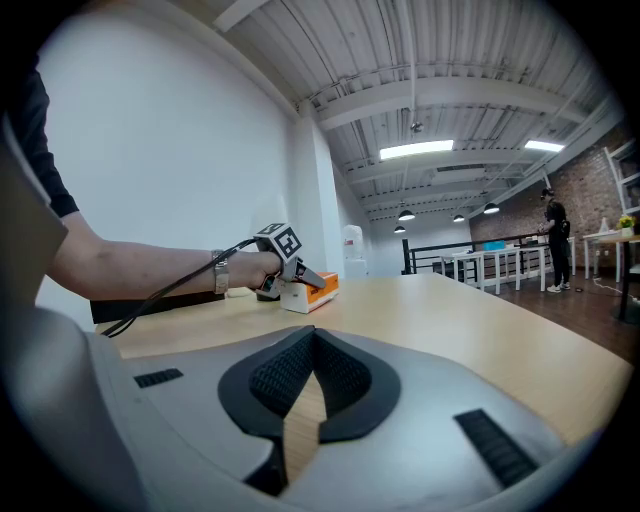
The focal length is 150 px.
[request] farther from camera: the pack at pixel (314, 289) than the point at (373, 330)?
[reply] yes
